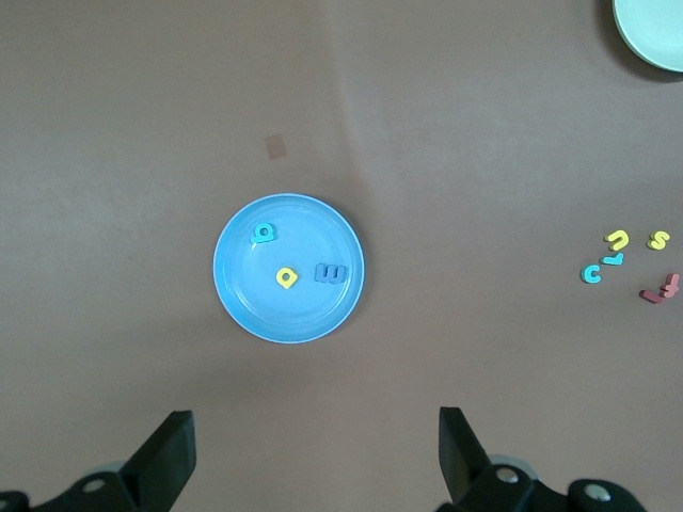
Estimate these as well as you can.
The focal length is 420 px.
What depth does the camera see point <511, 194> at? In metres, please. 0.549 metres.
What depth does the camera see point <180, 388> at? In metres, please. 0.585 metres.
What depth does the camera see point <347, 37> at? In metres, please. 0.531 metres.
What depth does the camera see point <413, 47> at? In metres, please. 0.531 metres.
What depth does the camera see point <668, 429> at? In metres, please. 0.579 metres.
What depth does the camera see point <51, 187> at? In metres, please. 0.558 metres.
